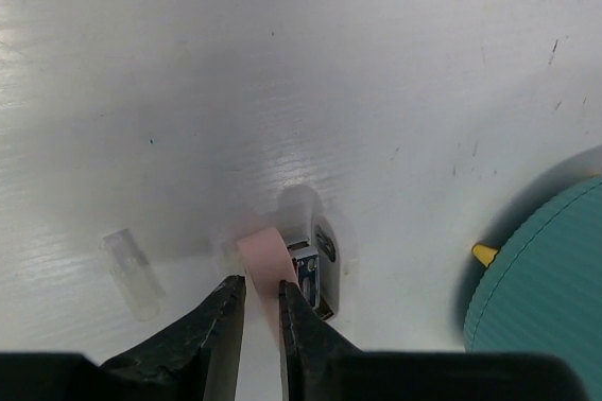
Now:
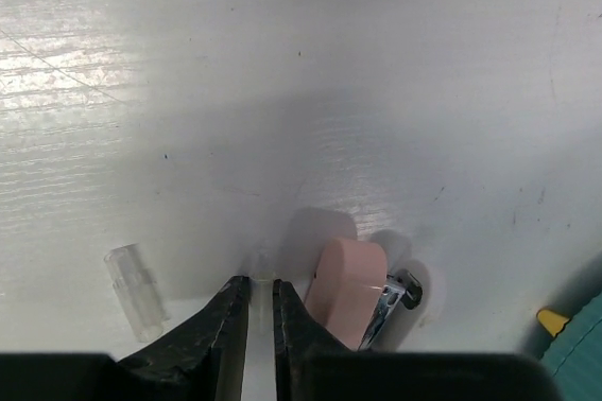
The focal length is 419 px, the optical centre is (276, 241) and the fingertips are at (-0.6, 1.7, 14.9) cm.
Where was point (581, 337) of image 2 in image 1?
[508, 265]
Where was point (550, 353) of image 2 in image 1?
[485, 280]
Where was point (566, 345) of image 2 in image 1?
[497, 272]
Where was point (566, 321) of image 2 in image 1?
[495, 253]
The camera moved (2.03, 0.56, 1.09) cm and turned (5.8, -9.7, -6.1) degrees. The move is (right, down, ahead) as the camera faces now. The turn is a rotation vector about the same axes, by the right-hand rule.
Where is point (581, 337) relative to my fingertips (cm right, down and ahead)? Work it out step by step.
Same point in image 1: (508, 265)
Lens distortion: small
Corrected for the turn = (508, 265) rotated by (-5.8, 9.7, 6.1) degrees = (609, 346)
Parallax in x = 609 - 581 = 28 px
Pixels from centre = 609 - 276 = 333 px
Depth = (focal length * move right - pixels from centre * move ahead) / parallax = (419 * 2.03 - 333 * 1.09) / 28 = (850.57 - 362.97) / 28 = 487.6 / 28 = 17.4 cm
Right of the camera ~ 12.9 cm
Down from the camera ~ 4.1 cm
Offset = (right, down, depth) - fingertips = (12.9, 4.1, 17.4) - (-0.6, 1.7, 14.9) = (13.5, 2.4, 2.5) cm
Between the fingers? no
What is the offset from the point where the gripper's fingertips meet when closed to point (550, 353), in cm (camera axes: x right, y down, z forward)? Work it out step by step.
Same point in image 1: (485, 280)
Lens distortion: small
Corrected for the turn = (485, 280) rotated by (-5.8, 9.7, 6.1) degrees = (579, 359)
Parallax in x = 579 - 550 = 29 px
Pixels from centre = 579 - 276 = 303 px
Depth = (focal length * move right - pixels from centre * move ahead) / parallax = (419 * 2.03 - 303 * 1.09) / 29 = (850.57 - 330.27) / 29 = 520.3 / 29 = 17.9 cm
Right of the camera ~ 11.9 cm
Down from the camera ~ 4.9 cm
Offset = (right, down, depth) - fingertips = (11.9, 4.9, 17.9) - (-0.6, 1.7, 14.9) = (12.5, 3.2, 3.0) cm
Between the fingers? no
